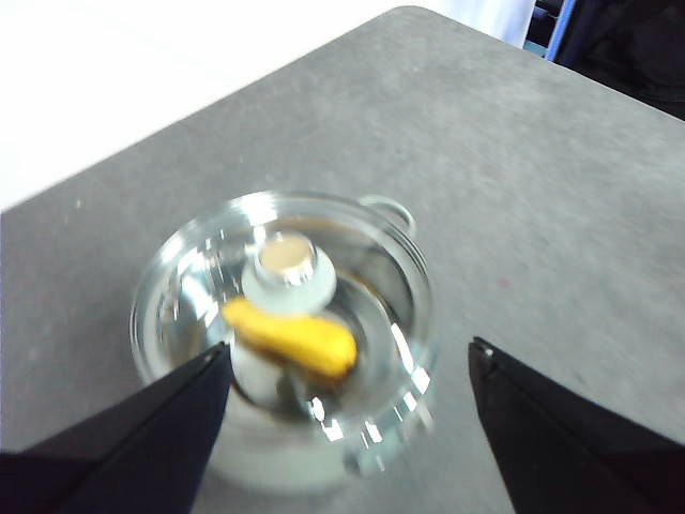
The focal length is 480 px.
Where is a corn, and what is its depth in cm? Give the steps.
Position in the image: (291, 334)
Endpoints: (224, 308), (354, 360)
Size in the image = √((354 - 224)² + (360 - 308)²) = 140 px
Physical size ≈ 12.8 cm
Distance from the camera = focal length · physical size / size in the image = 480 · 12.8 / 140 = 43.9 cm
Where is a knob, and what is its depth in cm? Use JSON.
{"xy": [287, 267], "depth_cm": 34.2}
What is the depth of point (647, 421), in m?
0.473
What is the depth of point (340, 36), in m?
0.900
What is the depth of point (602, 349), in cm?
51.9
